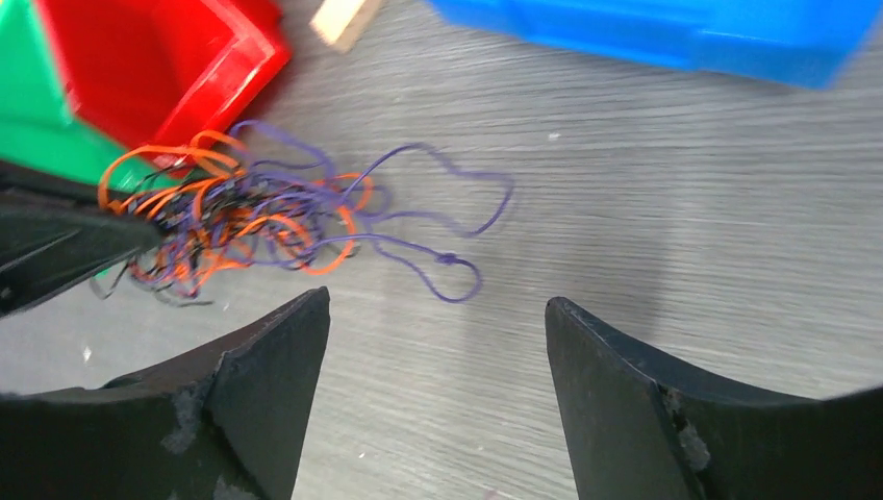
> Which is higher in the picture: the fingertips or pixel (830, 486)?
The fingertips
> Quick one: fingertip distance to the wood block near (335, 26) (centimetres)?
Approx. 19.3 centimeters
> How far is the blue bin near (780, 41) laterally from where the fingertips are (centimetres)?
Right by 10.0 centimeters
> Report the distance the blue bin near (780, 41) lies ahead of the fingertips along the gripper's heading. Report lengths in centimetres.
Approx. 4.7 centimeters
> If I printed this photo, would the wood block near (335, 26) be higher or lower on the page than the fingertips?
Higher
